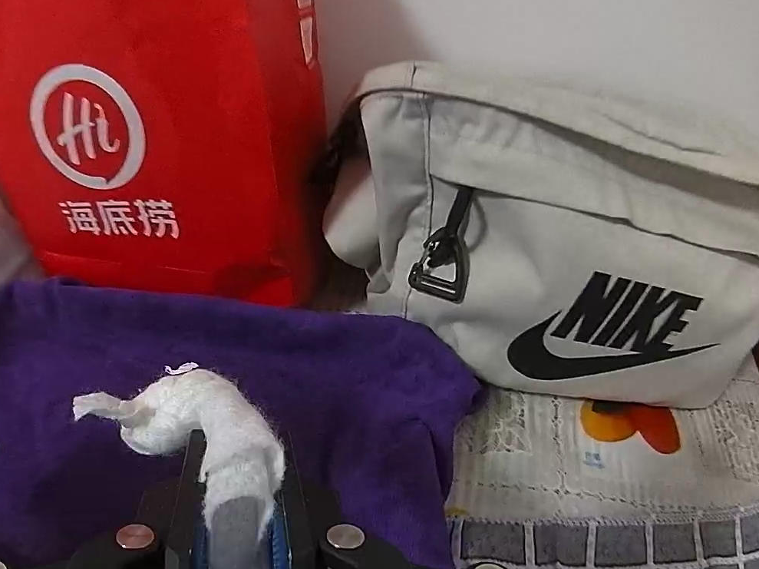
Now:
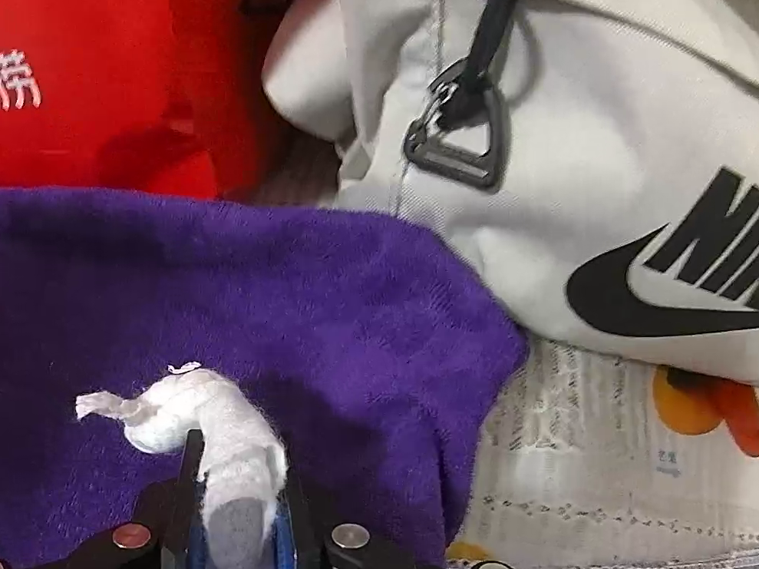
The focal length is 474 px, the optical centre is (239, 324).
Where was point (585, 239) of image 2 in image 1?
[515, 324]
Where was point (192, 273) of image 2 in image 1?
[278, 354]
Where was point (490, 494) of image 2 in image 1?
[468, 479]
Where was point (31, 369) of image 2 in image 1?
hidden
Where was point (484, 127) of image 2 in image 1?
[454, 265]
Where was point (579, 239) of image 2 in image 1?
[512, 324]
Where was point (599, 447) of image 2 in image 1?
[540, 450]
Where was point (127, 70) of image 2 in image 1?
[245, 224]
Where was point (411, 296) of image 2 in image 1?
[414, 363]
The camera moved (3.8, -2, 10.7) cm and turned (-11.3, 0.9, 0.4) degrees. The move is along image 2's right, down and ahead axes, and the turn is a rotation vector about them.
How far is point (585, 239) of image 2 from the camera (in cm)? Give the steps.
In image 1: (515, 324)
Lens distortion: too large to triangulate
Depth by eye ≈ 11.5 cm
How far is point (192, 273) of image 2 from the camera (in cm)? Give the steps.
In image 1: (278, 354)
Lens distortion: small
With the camera's turn undone = (278, 354) rotated by (11.3, -0.9, -0.4) degrees = (271, 260)
Disparity in x = 271 - 192 = 79 px
Pixels from centre = 271 - 239 = 32 px
Depth = (focal length · move right - pixels from centre · move ahead) / disparity = (474 · 3.8 - 32 · 10.7) / 79 = (1801.2 - 342.4) / 79 = 1458.8 / 79 = 18.5 cm
